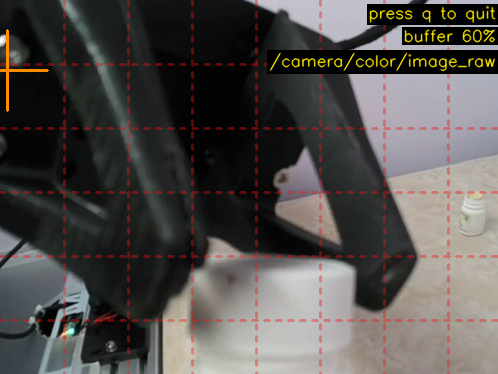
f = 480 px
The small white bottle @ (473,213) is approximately 2.9 centimeters in width.
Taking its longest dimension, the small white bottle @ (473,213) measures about 5.4 centimeters.
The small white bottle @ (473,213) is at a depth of 53.6 centimeters.
